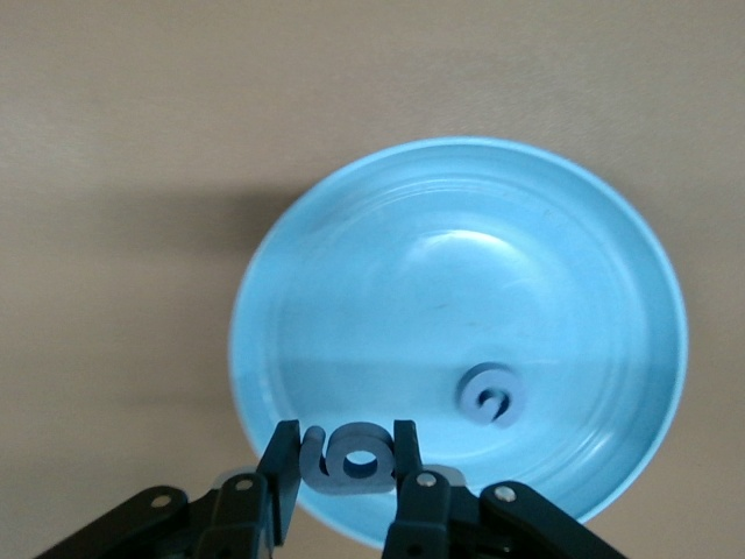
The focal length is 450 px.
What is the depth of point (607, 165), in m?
0.20
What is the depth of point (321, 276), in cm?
20.8
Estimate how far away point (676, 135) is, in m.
0.19
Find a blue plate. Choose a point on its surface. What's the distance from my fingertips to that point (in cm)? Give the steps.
Where the fingertips would meet: at (345, 445), depth ≈ 16.4 cm
Blue plate: at (440, 256), depth ≈ 20.7 cm
Ahead = object depth − fingertip depth = 20.7 − 16.4 = 4.3 cm
Right of the fingertips ≈ 4.1 cm
Down from the fingertips ≈ -7.1 cm
Total distance = √(ahead² + right² + down²) = √(4.3² + 4.1² + (-7.1)²) = 9.3 cm
